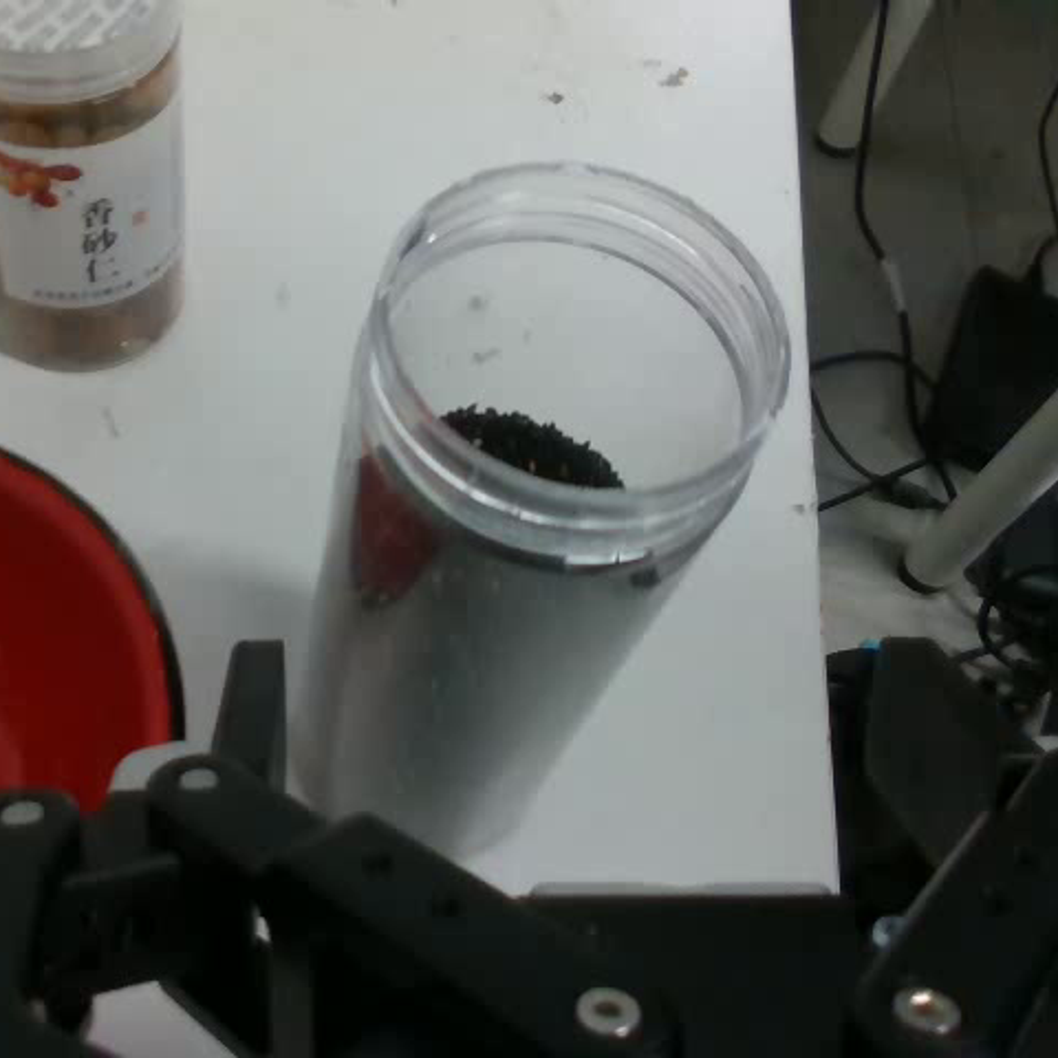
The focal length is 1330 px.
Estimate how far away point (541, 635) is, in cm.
21.3
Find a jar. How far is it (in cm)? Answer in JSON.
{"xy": [541, 594], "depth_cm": 20.1}
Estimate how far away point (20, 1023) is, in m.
0.10
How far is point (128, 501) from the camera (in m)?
0.37
